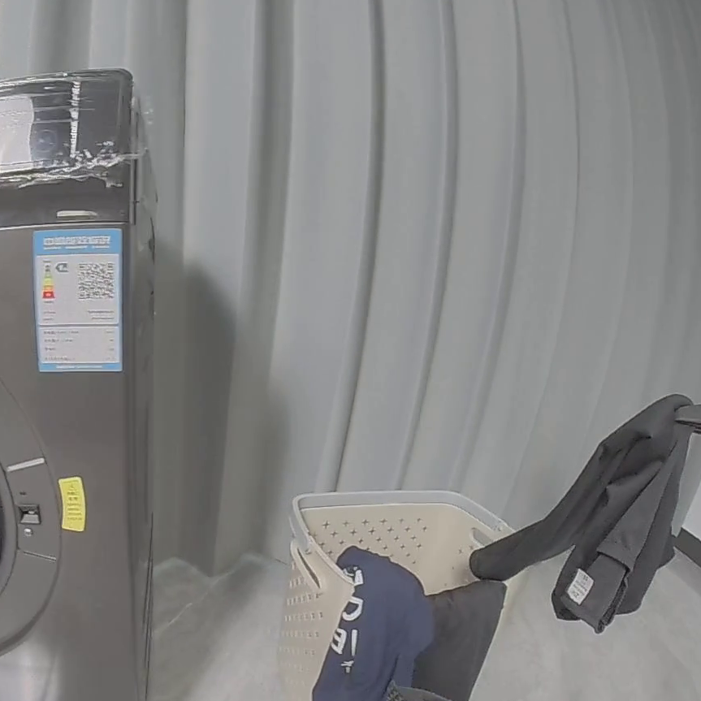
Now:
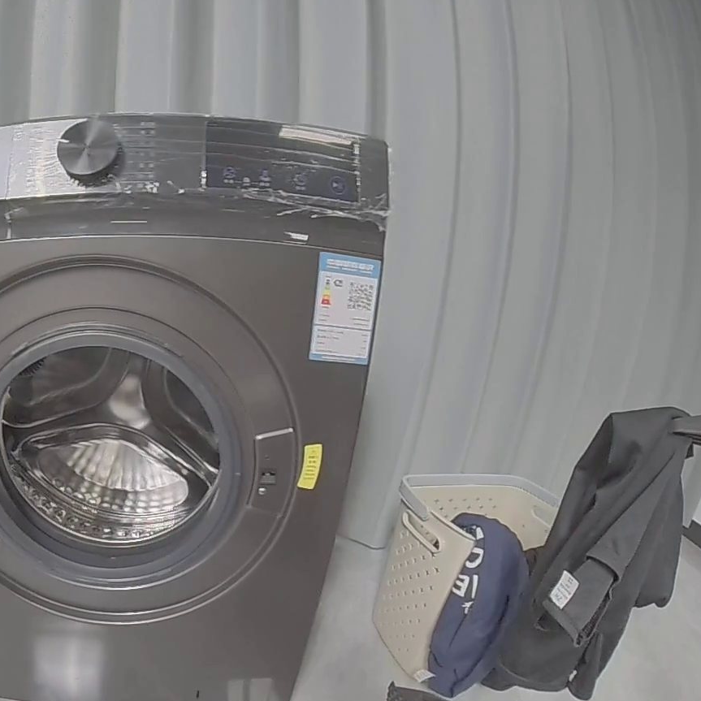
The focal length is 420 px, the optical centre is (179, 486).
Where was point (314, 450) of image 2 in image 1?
[72, 484]
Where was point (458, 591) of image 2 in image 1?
[336, 648]
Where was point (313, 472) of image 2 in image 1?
[77, 510]
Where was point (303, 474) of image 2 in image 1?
[66, 514]
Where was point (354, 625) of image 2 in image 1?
[254, 661]
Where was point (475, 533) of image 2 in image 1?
[355, 577]
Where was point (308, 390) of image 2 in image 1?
[47, 411]
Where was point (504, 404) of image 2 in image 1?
[449, 404]
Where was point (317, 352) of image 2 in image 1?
[48, 362]
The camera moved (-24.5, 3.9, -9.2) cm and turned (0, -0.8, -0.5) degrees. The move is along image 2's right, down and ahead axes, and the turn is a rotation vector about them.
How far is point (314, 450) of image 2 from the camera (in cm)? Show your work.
Match in image 1: (72, 484)
Lens distortion: small
With the camera's turn undone = (72, 484) rotated by (0, 0.8, 0.5) degrees = (78, 483)
Parallax in x = 78 - 314 = -236 px
Pixels from centre = 78 - 179 = -101 px
Depth = (focal length × move right - pixels from centre × move ahead) / parallax = (420 × (-24.5) - (-101) × (-9.2)) / (-236) = (-10290 - 929.2) / (-236) = -11219.2 / (-236) = 47.5 cm
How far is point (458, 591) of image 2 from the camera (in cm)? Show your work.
Match in image 1: (336, 648)
Lens distortion: too large to triangulate
Estimated depth ≈ 59.7 cm
